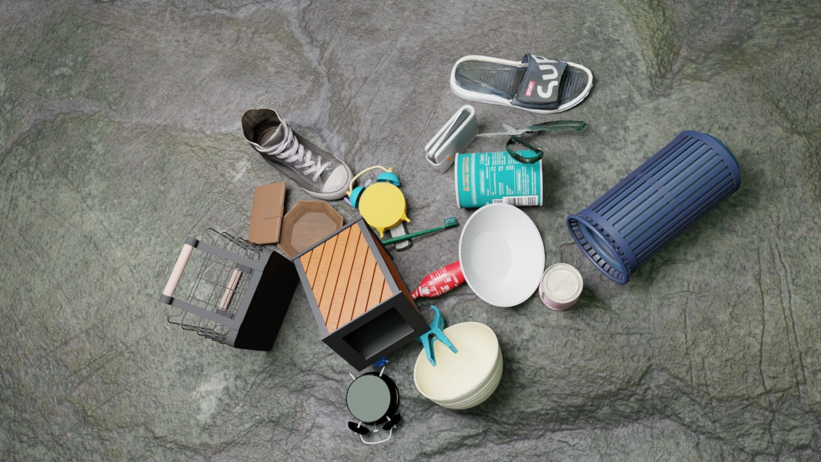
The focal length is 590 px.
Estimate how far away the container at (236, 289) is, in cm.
100.0
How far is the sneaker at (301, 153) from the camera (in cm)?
111.0
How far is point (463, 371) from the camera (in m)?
0.92
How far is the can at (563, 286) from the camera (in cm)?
97.3
